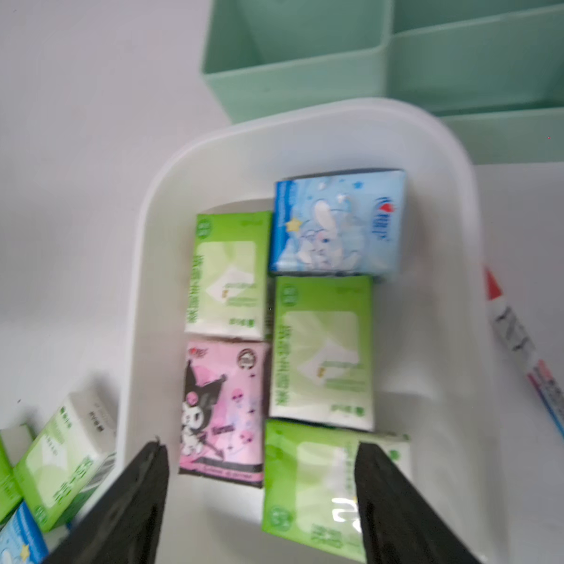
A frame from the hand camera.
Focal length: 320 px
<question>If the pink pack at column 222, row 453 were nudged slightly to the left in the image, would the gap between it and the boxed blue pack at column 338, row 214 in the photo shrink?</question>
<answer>No.</answer>
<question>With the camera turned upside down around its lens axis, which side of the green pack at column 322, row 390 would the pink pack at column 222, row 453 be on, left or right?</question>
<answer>Right.</answer>
